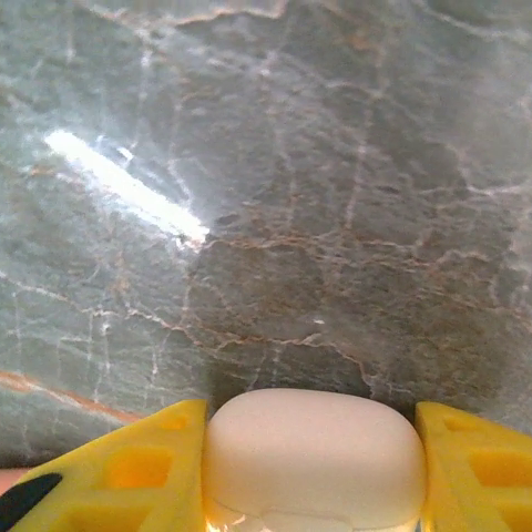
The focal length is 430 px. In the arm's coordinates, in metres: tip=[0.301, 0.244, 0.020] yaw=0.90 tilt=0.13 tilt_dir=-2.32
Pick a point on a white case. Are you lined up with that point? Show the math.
White case: pixel (314, 449)
Spot straight below the gripper: (322, 425)
Offset right in the image ≈ 0.001 m
Offset up in the image ≈ 0.011 m (as if seen from straight overhead; perspective puts the point's pixel below the landing spot)
Image right, in the arm's axes = (cos(yaw), sin(yaw)) = (cos(0.90), sin(0.90)) = (0.622, 0.783)
Image up, in the arm's axes = (-sin(yaw), cos(yaw)) = (-0.783, 0.622)
Move = offset right · image right + offset up · image up = 0.001 · (0.622, 0.783) + 0.011 · (-0.783, 0.622) = (-0.008, 0.008) m
New position = tip + move = (0.301, 0.244) + (-0.008, 0.008) = (0.293, 0.252) m
Distance to move = √((-0.008)² + 0.008²) = 0.011 m
Lined up (within 0.02 m)? 0.011 < 0.02, so yes
